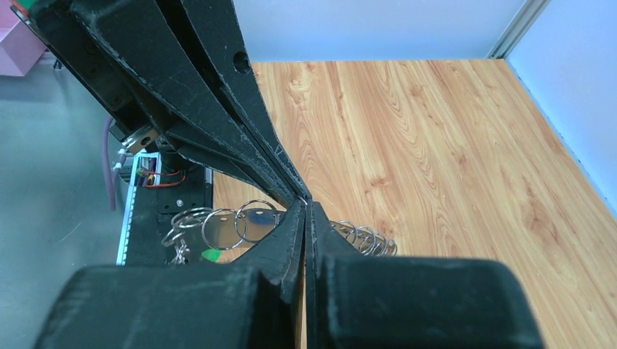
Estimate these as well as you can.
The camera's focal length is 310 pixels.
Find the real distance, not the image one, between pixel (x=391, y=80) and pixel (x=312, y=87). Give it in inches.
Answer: 7.2
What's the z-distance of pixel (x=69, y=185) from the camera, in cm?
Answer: 48.8
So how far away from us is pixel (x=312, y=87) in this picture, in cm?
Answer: 65.6
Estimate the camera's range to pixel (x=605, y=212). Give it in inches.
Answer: 22.2
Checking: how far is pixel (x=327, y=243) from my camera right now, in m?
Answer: 0.094
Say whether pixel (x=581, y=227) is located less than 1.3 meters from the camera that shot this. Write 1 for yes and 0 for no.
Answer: 1
